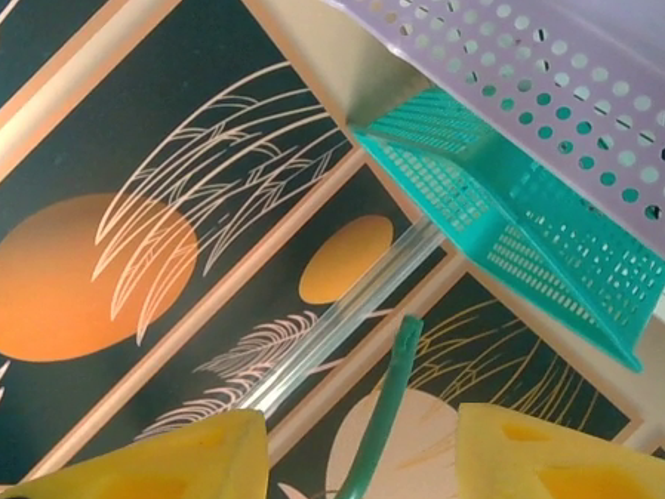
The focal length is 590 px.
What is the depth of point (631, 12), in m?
0.305
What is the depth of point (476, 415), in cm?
8.4
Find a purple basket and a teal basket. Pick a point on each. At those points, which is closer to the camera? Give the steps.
Purple basket: at (630, 28), depth ≈ 31.6 cm
Teal basket: at (514, 219), depth ≈ 41.0 cm
Depths: 31.6 < 41.0
Closer: purple basket
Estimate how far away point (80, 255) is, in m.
0.588
